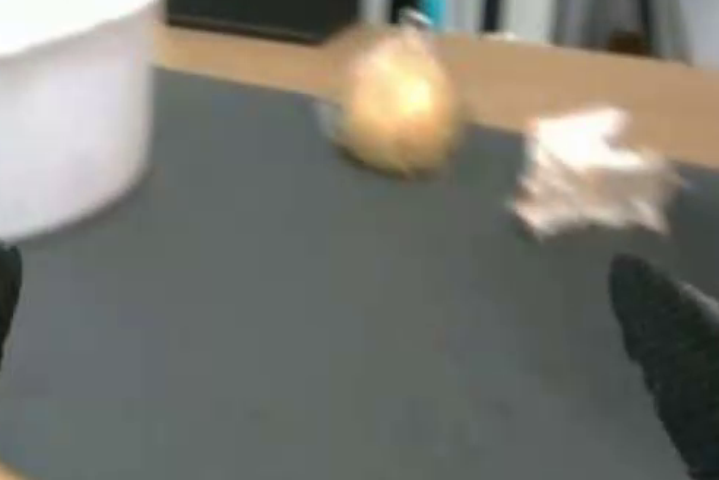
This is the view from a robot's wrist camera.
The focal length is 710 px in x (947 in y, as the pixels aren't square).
[request] Determine the length of the tissue at (589, 174).
[reply] Roughly 0.091 meters.
[request] Not the pixel distance, the real one: how far is the beige bag at (396, 107) from the tissue at (589, 174)?
[reply] About 0.119 meters, straight-line.
